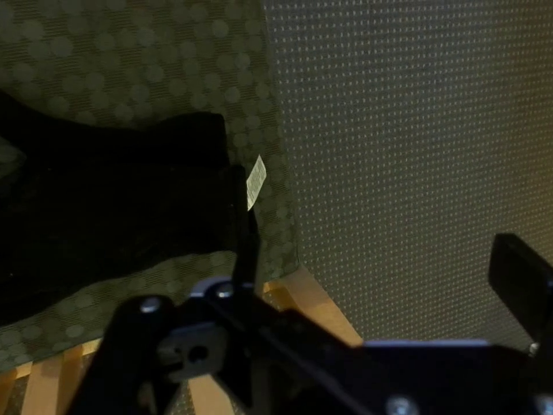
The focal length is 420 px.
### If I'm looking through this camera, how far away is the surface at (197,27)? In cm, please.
35.0 cm

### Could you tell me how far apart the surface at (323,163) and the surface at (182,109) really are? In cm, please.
85.5 cm

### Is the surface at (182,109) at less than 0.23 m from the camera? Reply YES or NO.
NO

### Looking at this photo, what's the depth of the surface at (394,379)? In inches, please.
2.9 in

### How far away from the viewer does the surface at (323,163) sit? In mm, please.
1191 mm

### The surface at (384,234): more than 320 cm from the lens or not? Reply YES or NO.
NO

